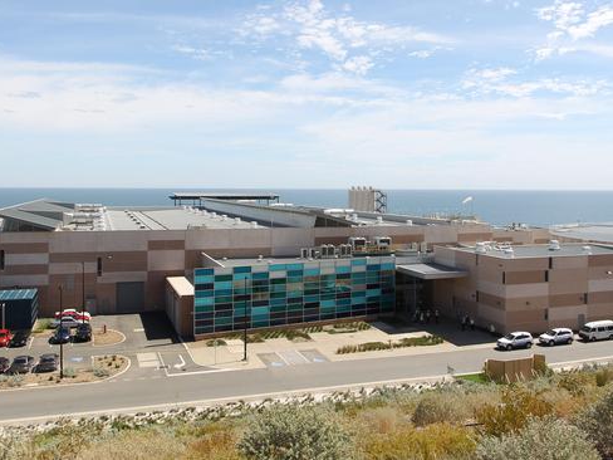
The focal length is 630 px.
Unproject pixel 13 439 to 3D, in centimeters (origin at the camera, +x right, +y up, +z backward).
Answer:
(-747, -533, -1573)

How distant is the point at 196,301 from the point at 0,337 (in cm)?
1298

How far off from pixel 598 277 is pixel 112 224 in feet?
144

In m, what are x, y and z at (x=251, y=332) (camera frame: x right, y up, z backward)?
(-3.97, -7.42, -45.41)

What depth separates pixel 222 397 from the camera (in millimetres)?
31247

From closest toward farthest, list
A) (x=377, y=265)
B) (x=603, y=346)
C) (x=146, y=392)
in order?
(x=146, y=392), (x=603, y=346), (x=377, y=265)

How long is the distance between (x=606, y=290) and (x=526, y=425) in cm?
3427

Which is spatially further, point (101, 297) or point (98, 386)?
point (101, 297)

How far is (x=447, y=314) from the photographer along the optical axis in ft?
164

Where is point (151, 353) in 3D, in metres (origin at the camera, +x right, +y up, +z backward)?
(-9.78, -7.80, -39.26)

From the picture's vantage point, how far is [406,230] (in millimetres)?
59991

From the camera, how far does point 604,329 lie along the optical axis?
44174mm

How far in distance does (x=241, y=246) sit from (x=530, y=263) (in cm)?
2327

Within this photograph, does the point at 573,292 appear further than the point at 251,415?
Yes

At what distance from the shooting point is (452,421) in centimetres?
2333

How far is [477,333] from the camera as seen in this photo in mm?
44929

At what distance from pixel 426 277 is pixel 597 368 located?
1488 cm

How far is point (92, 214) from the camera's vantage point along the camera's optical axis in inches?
2679

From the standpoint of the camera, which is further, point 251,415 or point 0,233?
point 0,233

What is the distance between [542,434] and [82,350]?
32.1m

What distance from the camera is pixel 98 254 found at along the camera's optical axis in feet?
165

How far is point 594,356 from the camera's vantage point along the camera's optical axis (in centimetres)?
3962

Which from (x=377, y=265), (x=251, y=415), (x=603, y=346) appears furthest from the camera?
(x=377, y=265)
